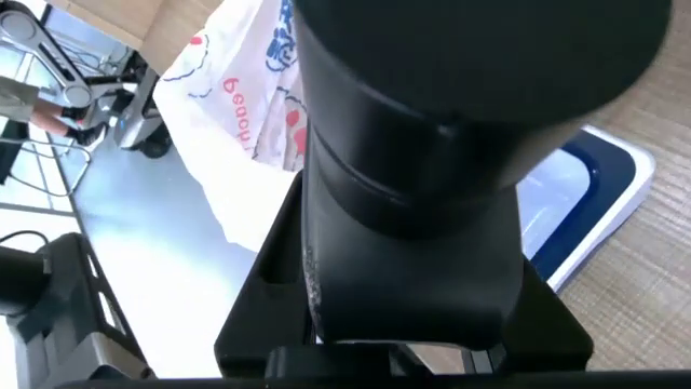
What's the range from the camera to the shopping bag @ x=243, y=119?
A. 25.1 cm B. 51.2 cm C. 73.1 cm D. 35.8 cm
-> D
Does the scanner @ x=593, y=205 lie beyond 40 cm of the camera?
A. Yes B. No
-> B
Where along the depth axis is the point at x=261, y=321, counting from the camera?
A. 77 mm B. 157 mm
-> A
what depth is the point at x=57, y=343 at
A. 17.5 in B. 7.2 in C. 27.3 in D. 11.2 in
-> A
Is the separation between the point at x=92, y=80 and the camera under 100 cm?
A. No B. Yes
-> A
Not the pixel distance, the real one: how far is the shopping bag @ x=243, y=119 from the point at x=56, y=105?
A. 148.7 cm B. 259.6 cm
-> B
